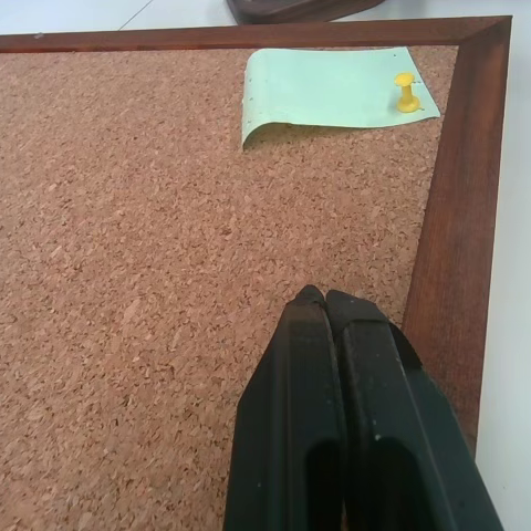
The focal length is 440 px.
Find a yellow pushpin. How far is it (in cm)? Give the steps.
Pixel: (407, 92)
Opposite edges: (406, 72), (409, 111)
Apparent size = sqrt((409 - 406)^2 + (111 - 72)^2) = 39 px
Physical size ≈ 1.3 cm
Depth = focal length * physical size / apparent size = 440 * 1.3 / 39 = 14.7 cm
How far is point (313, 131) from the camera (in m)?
0.15
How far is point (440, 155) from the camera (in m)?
0.13
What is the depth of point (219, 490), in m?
0.09
